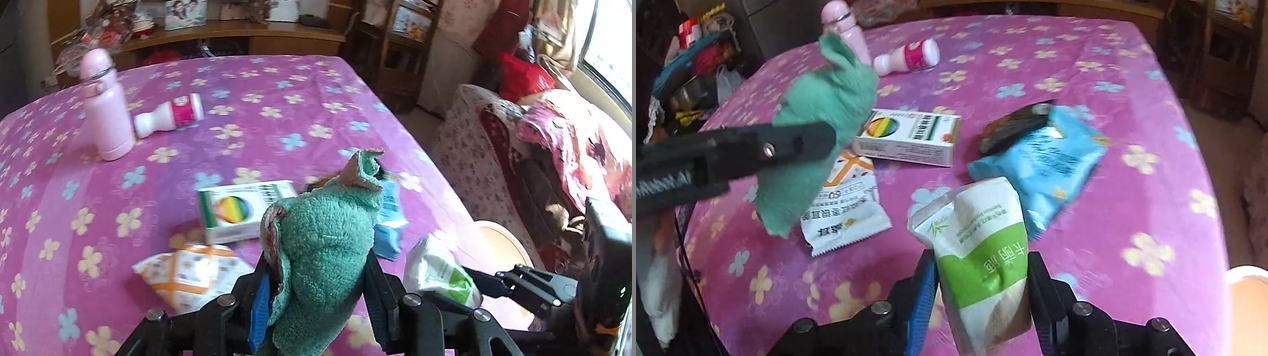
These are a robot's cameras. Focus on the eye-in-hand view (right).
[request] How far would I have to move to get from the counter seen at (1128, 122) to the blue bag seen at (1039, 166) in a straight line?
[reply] roughly 15.4 centimetres
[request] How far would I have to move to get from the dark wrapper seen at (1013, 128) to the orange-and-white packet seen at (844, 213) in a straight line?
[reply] roughly 16.7 centimetres
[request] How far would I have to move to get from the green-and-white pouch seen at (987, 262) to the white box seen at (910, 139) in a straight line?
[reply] roughly 17.3 centimetres
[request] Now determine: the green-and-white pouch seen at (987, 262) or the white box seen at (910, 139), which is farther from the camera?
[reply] the white box
